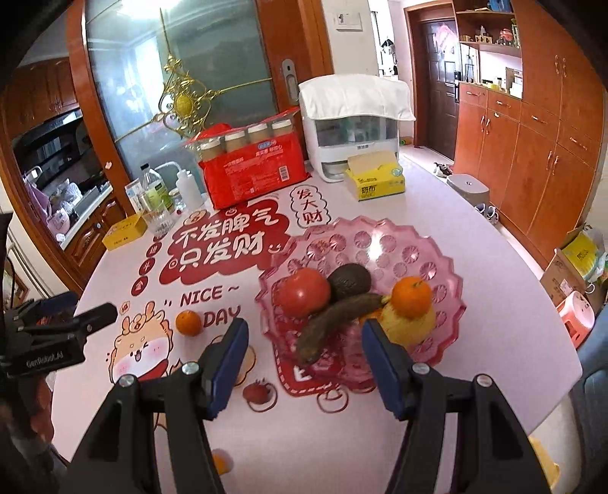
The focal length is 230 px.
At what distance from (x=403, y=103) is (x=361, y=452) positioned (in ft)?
2.35

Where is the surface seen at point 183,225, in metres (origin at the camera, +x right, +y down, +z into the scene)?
(-0.351, -0.104, 0.605)

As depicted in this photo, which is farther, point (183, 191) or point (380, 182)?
point (183, 191)

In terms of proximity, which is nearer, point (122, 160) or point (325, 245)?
point (325, 245)

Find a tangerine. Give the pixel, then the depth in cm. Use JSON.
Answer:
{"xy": [411, 296], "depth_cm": 20.9}

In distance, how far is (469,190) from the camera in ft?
3.54

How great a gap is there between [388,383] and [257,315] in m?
0.30

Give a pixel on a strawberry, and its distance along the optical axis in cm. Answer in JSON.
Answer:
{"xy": [257, 392], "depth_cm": 24.8}

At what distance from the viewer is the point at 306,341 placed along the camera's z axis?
0.767ft

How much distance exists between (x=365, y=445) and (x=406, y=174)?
0.67 meters

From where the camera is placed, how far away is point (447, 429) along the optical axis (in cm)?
18.6

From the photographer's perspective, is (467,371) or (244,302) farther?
(244,302)

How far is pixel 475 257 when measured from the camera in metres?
0.36

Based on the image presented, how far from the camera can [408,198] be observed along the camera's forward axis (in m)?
0.52

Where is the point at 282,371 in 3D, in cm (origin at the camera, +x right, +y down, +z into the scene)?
(-3.0, 14.8, 28.7)

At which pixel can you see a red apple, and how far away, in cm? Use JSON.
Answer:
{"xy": [304, 291], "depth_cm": 27.6}

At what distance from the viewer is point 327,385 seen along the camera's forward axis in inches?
10.43

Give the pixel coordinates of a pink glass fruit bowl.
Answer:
(380, 243)

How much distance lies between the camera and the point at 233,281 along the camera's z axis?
1.375ft

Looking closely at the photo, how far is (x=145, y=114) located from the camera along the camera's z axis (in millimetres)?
525

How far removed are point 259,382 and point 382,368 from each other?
0.25 m

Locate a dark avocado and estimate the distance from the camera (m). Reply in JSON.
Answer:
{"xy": [349, 280], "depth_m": 0.315}

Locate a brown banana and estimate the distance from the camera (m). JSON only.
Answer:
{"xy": [342, 319], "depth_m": 0.267}
